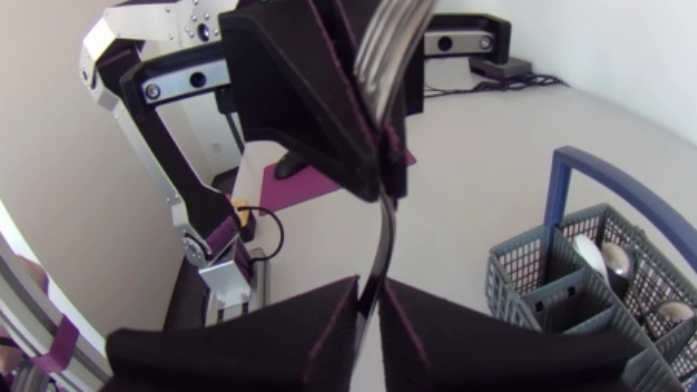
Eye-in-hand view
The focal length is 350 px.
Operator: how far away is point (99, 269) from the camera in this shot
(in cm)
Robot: 135.1 centimeters
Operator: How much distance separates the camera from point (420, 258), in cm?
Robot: 49.0 centimeters
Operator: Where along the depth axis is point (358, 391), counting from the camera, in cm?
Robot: 34.2 centimeters
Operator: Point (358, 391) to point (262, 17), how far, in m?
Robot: 0.365 meters
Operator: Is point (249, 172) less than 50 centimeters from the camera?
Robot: no
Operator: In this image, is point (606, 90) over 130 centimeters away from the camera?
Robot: no
